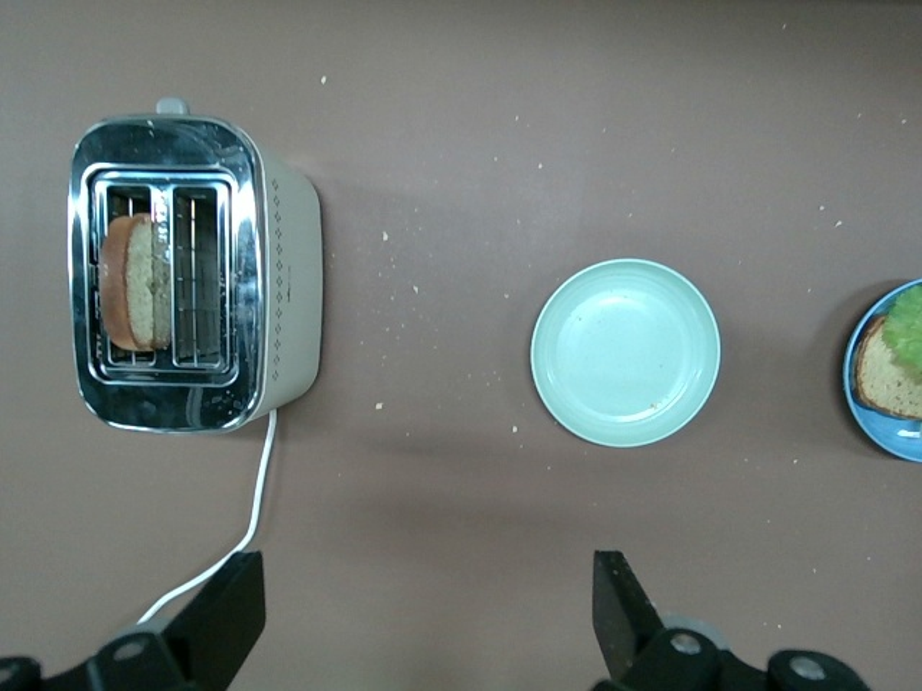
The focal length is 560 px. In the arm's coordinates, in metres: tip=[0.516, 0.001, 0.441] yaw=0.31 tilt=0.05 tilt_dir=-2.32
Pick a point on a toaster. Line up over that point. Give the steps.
Toaster: pixel (235, 216)
Where the gripper would land: (472, 363)
Offset right in the image: about -0.173 m
Offset up in the image: about 0.139 m
Image right, in the arm's axes = (cos(yaw), sin(yaw)) = (cos(0.31), sin(0.31)) = (0.952, 0.305)
Image up, in the arm's axes = (-sin(yaw), cos(yaw)) = (-0.305, 0.952)
Move = offset right * image right + offset up * image up = -0.173 * (0.952, 0.305) + 0.139 * (-0.305, 0.952) = (-0.207, 0.080) m
New position = tip + move = (0.516, 0.001) + (-0.207, 0.080) = (0.309, 0.081) m
Distance to move = sqrt((-0.207)^2 + 0.080^2) = 0.222 m
Lined up to begin with (within 0.02 m)? 0.222 >= 0.02, so no
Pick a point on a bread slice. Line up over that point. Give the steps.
Bread slice: pixel (136, 301)
Where the gripper would land: (472, 363)
Offset right in the image: about -0.238 m
Offset up in the image: about 0.076 m
Image right, in the arm's axes = (cos(yaw), sin(yaw)) = (cos(0.31), sin(0.31)) = (0.952, 0.305)
Image up, in the arm's axes = (-sin(yaw), cos(yaw)) = (-0.305, 0.952)
Move = offset right * image right + offset up * image up = -0.238 * (0.952, 0.305) + 0.076 * (-0.305, 0.952) = (-0.250, 0.000) m
New position = tip + move = (0.516, 0.001) + (-0.250, 0.000) = (0.266, 0.001) m
Distance to move = sqrt((-0.250)^2 + 0.000^2) = 0.250 m
Lined up to begin with (within 0.02 m)? 0.250 >= 0.02, so no
